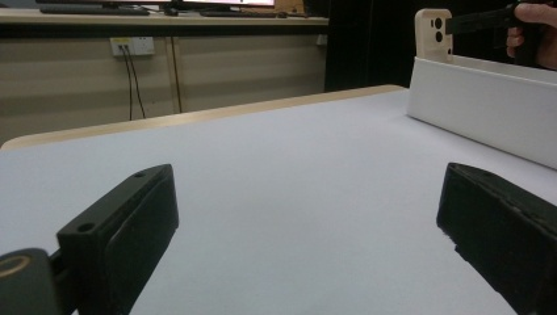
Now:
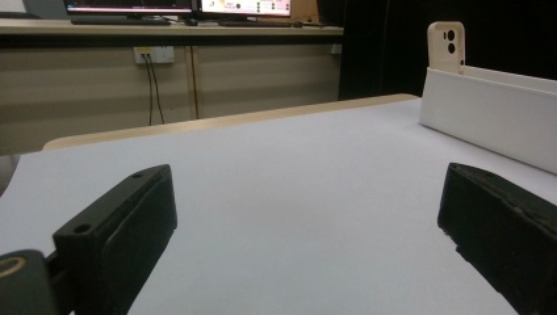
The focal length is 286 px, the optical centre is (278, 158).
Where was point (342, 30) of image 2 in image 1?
[327, 21]
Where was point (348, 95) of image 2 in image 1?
[334, 86]
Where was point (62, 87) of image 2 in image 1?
[33, 81]
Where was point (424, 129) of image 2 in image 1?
[413, 121]
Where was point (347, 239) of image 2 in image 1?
[336, 243]
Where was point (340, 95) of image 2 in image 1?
[326, 86]
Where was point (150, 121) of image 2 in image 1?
[130, 116]
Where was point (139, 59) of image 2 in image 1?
[117, 51]
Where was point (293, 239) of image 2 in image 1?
[277, 245]
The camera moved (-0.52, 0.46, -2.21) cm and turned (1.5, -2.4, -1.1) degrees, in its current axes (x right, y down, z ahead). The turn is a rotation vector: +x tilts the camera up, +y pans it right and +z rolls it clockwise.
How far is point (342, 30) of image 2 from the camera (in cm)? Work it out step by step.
Same point in image 1: (327, 21)
Lens distortion: small
Without the rotation = (327, 21) rotated by (-1.5, 2.4, 1.1) degrees = (341, 30)
Disparity in x = 341 - 342 = -1 px, too small to triangulate
Estimated depth ~ 142.4 cm
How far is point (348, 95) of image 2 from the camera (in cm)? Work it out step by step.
Same point in image 1: (334, 86)
Lens distortion: small
Without the rotation = (334, 86) rotated by (-1.5, 2.4, 1.1) degrees = (347, 94)
Disparity in x = 347 - 348 = -1 px, too small to triangulate
Estimated depth ~ 155.4 cm
